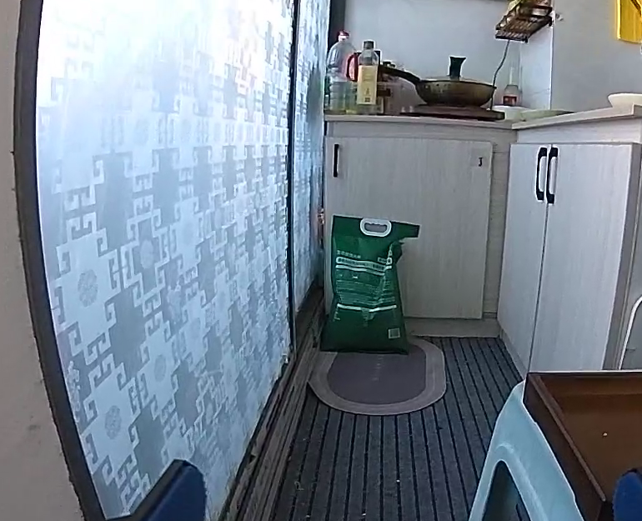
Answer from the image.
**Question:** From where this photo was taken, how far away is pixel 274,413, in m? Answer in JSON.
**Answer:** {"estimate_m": 1.02}

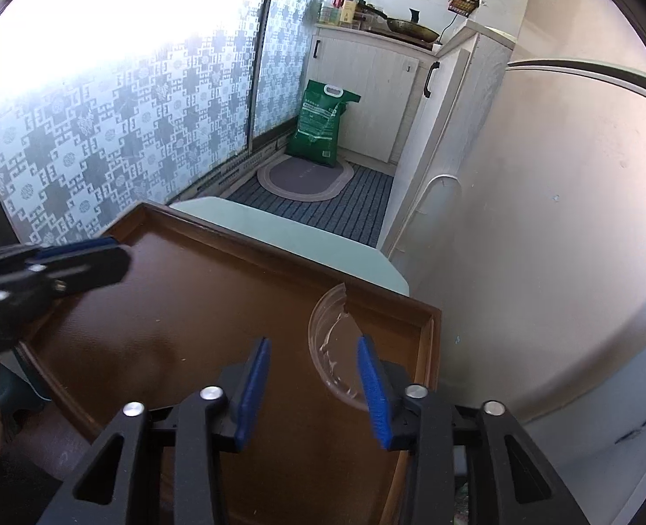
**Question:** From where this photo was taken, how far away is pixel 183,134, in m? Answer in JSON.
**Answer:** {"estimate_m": 0.63}

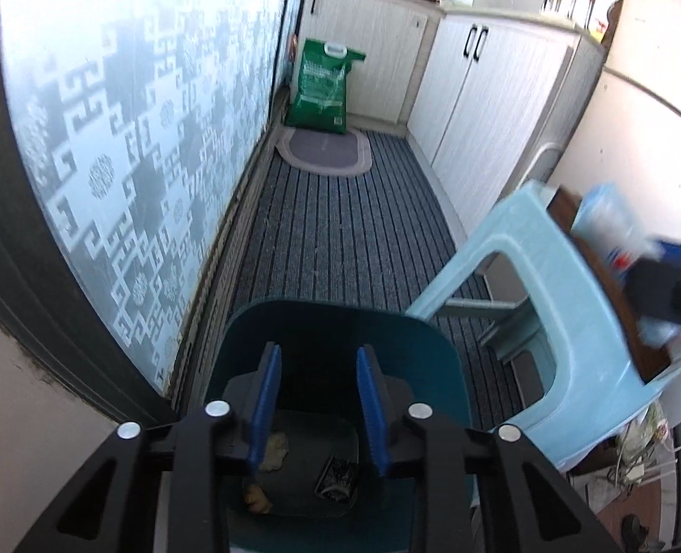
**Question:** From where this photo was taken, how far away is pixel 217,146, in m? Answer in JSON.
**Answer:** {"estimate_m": 0.39}

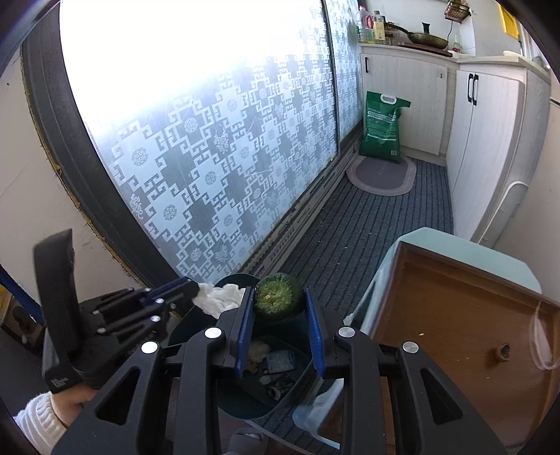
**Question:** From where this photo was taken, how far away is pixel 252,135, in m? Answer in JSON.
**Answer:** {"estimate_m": 0.46}

